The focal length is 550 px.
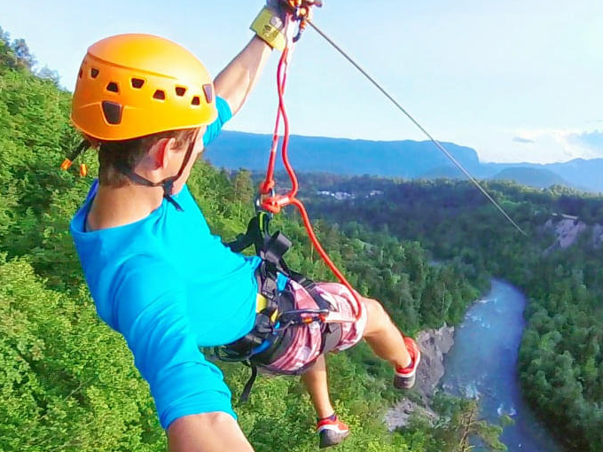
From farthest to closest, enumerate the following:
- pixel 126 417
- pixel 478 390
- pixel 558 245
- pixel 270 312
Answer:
pixel 558 245, pixel 478 390, pixel 126 417, pixel 270 312

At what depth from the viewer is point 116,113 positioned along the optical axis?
1230 millimetres

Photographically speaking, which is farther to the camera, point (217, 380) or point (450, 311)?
point (450, 311)

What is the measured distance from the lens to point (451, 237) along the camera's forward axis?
45.8 metres

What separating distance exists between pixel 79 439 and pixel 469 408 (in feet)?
26.3

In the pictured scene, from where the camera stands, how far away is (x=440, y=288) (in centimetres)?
3131

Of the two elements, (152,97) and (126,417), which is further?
(126,417)

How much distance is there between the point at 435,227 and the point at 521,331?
18099 mm

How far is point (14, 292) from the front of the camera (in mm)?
6555

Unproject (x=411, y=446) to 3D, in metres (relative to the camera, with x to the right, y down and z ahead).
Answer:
(3.10, 6.20, 15.03)

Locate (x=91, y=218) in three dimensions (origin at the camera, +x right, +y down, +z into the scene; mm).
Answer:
(-450, -15, 1230)

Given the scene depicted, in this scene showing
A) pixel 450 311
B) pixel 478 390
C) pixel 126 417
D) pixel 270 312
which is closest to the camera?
pixel 270 312

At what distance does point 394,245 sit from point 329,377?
2696cm

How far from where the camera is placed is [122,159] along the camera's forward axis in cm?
123

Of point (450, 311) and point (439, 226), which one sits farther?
point (439, 226)

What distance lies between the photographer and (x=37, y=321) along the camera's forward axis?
658 centimetres

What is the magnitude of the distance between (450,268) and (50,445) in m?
35.0

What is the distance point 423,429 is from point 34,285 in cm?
1366

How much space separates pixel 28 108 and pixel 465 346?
25.9m

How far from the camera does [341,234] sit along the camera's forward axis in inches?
1492

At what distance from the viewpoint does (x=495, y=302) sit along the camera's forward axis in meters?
36.0

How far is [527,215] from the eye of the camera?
43166 millimetres

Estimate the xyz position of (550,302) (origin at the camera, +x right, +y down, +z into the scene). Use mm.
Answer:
(15600, 4807, 33195)
